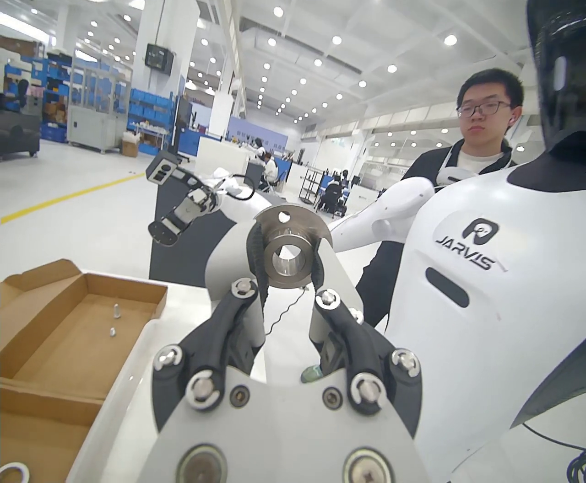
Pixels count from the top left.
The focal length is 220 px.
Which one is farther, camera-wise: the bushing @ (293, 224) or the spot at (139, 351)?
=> The spot at (139, 351)
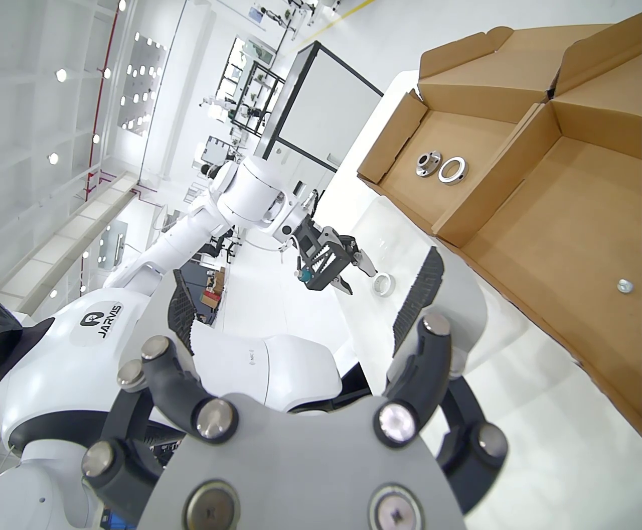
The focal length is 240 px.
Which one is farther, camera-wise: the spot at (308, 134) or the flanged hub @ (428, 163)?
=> The spot at (308, 134)
